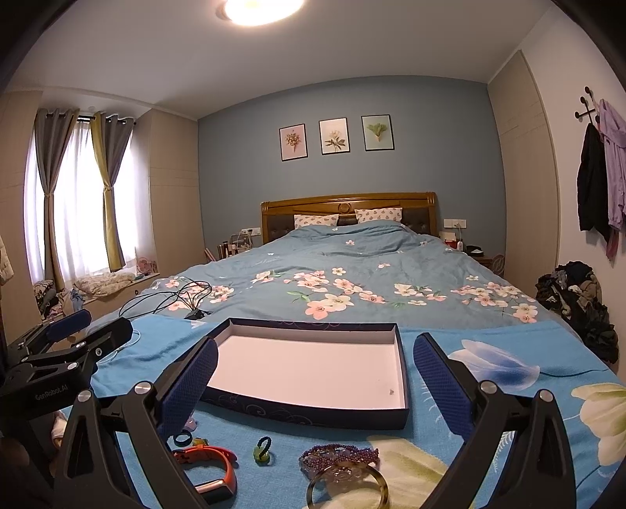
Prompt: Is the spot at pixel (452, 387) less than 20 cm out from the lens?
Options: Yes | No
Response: Yes

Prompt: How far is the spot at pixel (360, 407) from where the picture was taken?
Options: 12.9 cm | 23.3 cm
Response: 23.3 cm

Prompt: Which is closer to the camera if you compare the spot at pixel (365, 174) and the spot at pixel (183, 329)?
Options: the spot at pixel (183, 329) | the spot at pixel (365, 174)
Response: the spot at pixel (183, 329)

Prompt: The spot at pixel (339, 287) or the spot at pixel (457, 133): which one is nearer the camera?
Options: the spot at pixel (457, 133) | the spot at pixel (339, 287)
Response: the spot at pixel (339, 287)

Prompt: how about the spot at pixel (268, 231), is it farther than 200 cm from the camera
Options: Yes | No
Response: Yes

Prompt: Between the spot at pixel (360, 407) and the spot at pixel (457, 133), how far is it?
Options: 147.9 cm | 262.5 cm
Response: 262.5 cm

